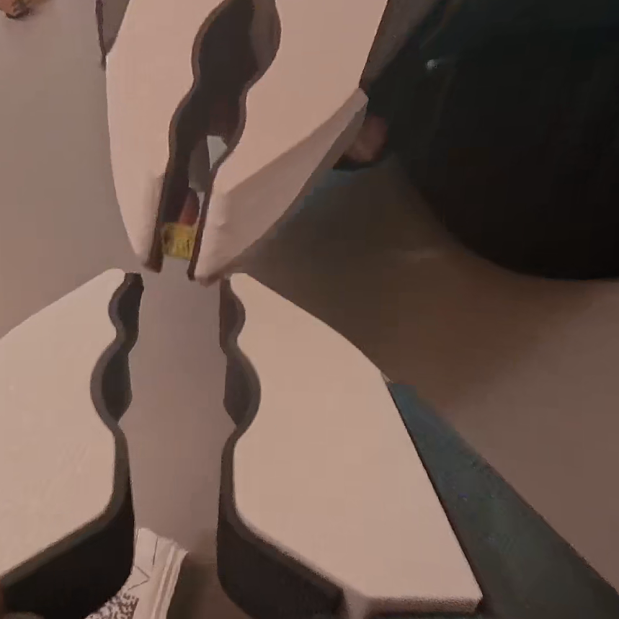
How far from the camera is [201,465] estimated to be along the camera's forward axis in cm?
17.9

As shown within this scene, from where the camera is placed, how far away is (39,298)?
0.703 ft

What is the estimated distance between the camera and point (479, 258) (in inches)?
9.33

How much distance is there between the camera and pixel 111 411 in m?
0.097

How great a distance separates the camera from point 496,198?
9.19 inches

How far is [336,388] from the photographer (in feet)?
0.312

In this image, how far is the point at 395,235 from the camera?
0.795ft

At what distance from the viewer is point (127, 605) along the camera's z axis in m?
0.146
